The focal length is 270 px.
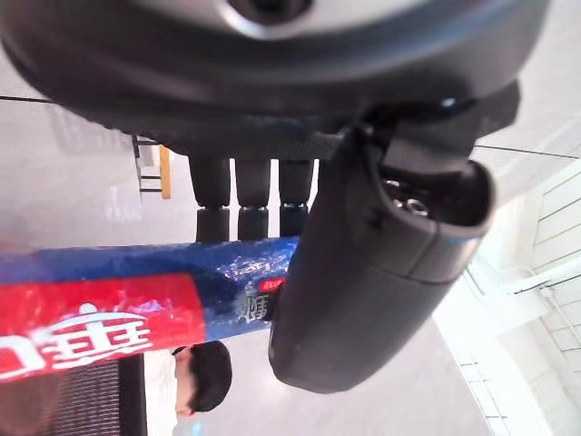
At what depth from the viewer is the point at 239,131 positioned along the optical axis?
0.066 meters

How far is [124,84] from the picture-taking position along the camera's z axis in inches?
1.80

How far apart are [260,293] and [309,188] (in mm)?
61

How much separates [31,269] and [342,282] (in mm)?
87

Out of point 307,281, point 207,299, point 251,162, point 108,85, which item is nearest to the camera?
point 108,85

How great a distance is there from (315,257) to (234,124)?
0.114 ft

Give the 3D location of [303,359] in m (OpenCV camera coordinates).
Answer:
(0.003, 0.038, 0.078)

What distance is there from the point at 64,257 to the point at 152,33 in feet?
0.244

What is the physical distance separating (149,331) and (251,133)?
0.223ft

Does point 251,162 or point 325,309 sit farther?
point 251,162

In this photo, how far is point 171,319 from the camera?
8.9 centimetres

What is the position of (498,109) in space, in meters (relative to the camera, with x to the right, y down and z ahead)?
(0.034, -0.019, 0.045)

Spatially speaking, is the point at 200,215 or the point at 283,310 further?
the point at 200,215

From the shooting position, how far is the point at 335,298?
6.2 cm

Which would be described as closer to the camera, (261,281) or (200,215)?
(261,281)

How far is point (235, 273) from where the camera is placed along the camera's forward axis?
0.100 metres

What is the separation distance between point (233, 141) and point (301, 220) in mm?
69

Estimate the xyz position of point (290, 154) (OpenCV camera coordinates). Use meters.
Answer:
(0.000, -0.024, 0.089)

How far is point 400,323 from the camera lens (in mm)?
62

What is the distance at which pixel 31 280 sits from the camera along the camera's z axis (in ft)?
0.241

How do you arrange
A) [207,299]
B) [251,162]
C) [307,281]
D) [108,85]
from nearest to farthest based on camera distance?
[108,85]
[307,281]
[207,299]
[251,162]

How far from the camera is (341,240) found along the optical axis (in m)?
0.055

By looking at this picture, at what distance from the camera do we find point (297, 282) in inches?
2.78
